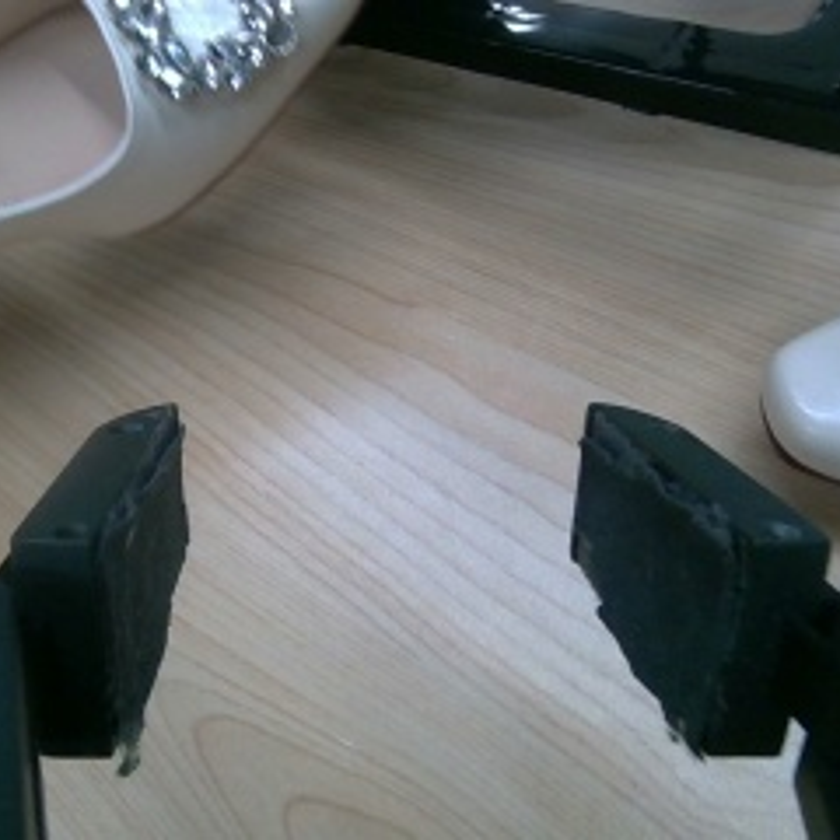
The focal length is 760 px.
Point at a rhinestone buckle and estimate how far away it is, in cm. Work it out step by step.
Pixel: (194, 64)
Edge pixels: (134, 50), (292, 50)
Span in the image = 292 − 134 = 158 px
True span ≈ 4.0 cm
Depth = focal length × true span / span in the image = 760 × 4.0 / 158 = 19.2 cm
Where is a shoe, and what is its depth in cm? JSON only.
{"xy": [68, 141], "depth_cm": 20.4}
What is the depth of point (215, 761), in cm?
18.0
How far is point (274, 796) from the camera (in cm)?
17.3
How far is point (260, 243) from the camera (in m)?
0.264
